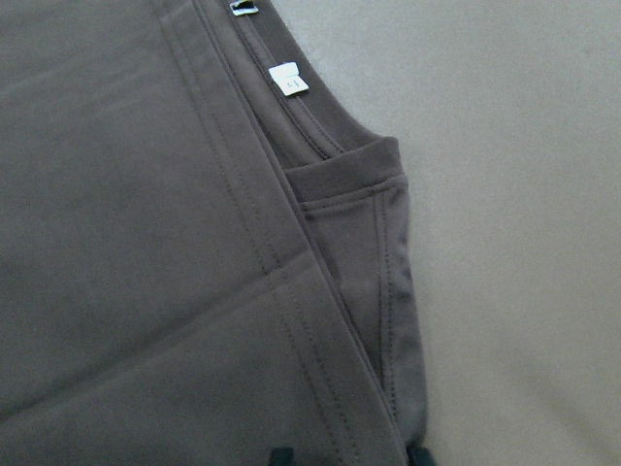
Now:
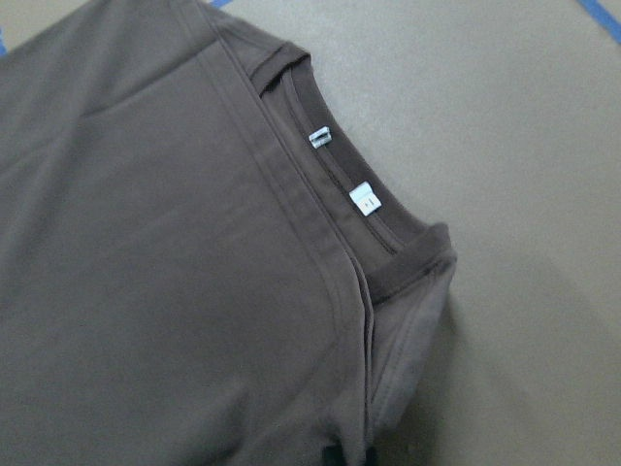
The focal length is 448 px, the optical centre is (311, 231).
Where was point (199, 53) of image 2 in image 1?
out of view
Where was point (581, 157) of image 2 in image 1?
[578, 108]
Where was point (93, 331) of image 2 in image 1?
out of view
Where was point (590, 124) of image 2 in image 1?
[588, 70]
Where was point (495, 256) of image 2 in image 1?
[468, 228]
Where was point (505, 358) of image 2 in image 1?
[480, 369]
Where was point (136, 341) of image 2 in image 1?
out of view
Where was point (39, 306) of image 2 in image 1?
out of view
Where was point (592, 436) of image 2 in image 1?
out of view
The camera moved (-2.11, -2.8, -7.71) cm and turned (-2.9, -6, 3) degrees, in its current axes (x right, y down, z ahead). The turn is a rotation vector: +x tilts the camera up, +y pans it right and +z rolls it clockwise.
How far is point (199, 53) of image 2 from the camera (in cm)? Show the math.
In image 1: out of view, so can't triangulate
Depth by eye ≈ 33.2 cm
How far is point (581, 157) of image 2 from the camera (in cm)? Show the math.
In image 1: (578, 108)
Lens distortion: small
With the camera's turn undone = (578, 108) rotated by (2.9, 6, -3) degrees = (643, 57)
Parallax in y = 57 - 157 = -100 px
Pixels from centre = 57 - 231 = -174 px
Depth = (focal length × move down - pixels from centre × move ahead) / parallax = (448 × (-2.8) - (-174) × (-7.71)) / (-100) = (-1254.4 - 1341.54) / (-100) = -2595.94 / (-100) = 26.0 cm
